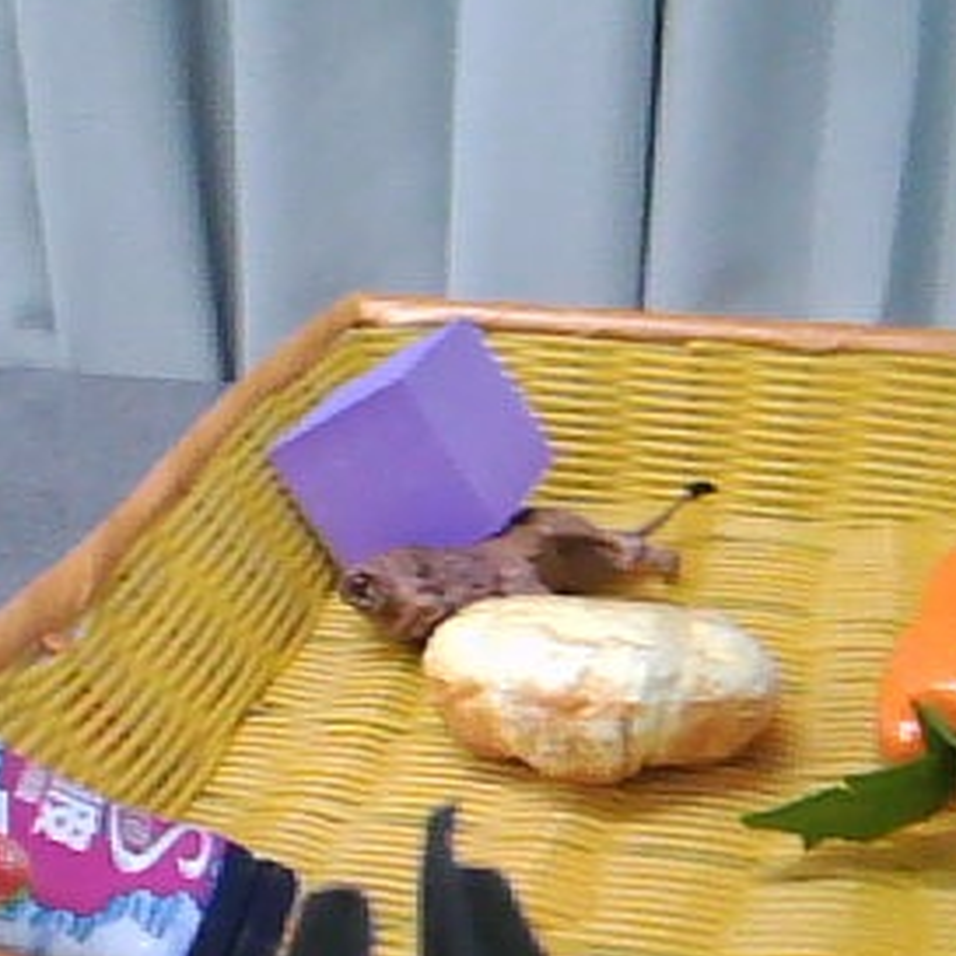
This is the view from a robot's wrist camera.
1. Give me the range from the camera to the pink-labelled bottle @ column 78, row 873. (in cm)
34.9
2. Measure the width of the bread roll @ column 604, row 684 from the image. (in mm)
50
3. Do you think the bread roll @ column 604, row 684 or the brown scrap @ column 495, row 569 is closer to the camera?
bread roll
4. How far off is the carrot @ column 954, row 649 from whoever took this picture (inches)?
18.2
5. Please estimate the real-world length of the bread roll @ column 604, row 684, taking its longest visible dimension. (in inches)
3.7
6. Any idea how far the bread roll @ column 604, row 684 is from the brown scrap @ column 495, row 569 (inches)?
3.6
